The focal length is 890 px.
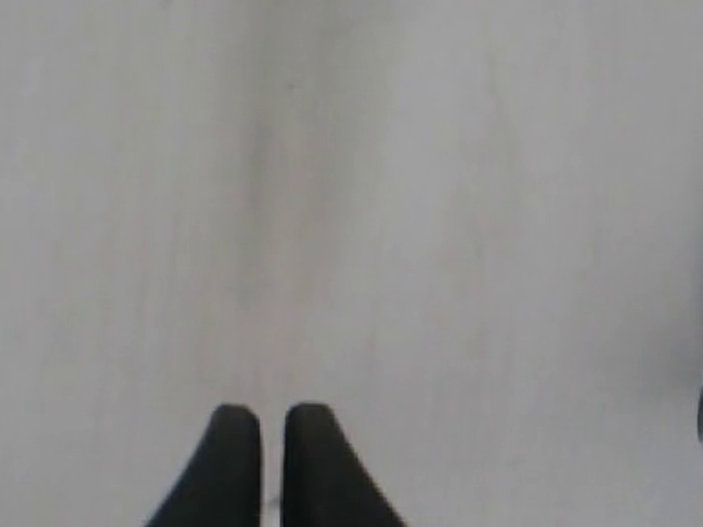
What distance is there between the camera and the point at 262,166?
0.130 meters

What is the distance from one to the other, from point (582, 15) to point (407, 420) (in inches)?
2.58

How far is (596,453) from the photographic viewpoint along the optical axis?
0.481 ft

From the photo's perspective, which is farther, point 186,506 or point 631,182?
point 631,182

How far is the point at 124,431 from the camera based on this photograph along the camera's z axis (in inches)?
5.41

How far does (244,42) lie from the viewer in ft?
0.411

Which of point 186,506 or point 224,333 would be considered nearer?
point 186,506

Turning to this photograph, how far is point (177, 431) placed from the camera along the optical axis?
0.454ft

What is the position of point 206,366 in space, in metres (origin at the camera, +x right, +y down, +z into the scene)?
(-0.022, 0.016, 0.136)

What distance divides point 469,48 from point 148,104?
47 mm

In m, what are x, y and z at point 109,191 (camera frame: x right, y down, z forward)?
(-0.035, -0.010, 0.128)

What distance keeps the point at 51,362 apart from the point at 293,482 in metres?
0.055

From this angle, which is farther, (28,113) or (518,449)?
(518,449)

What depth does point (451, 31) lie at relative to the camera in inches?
5.05

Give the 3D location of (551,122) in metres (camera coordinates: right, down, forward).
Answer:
(0.029, -0.021, 0.133)

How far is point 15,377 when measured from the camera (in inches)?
5.25

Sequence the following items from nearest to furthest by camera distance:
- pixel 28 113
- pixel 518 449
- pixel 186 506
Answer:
pixel 186 506 → pixel 28 113 → pixel 518 449

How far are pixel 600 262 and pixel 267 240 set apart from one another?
1.98 inches

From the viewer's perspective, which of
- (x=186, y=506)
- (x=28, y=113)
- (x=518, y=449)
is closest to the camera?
(x=186, y=506)

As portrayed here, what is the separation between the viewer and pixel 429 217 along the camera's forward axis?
0.441 ft

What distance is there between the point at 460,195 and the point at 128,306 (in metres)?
0.052

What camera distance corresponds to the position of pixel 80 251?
0.130 metres
